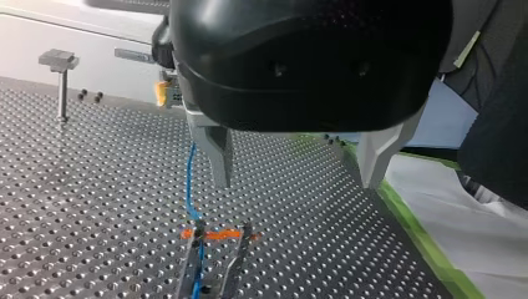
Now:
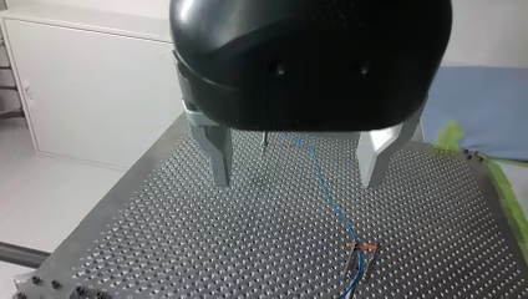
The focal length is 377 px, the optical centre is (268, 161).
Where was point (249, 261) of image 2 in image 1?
out of view
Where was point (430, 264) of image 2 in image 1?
[310, 263]
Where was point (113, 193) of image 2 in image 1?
out of view
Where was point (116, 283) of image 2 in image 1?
out of view
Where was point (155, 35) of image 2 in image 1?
out of view
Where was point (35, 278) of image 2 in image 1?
out of view
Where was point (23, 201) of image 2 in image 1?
out of view
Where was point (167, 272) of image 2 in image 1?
out of view
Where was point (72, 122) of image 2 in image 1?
out of view
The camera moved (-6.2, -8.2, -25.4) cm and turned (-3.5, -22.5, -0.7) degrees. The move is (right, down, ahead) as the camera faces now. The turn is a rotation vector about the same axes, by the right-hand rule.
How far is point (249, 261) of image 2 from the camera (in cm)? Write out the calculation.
Same point in image 1: out of view, so can't triangulate
Depth by eye ~ 62.3 cm
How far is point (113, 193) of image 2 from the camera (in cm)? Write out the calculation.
Same point in image 1: out of view, so can't triangulate
Depth by eye ~ 73.4 cm
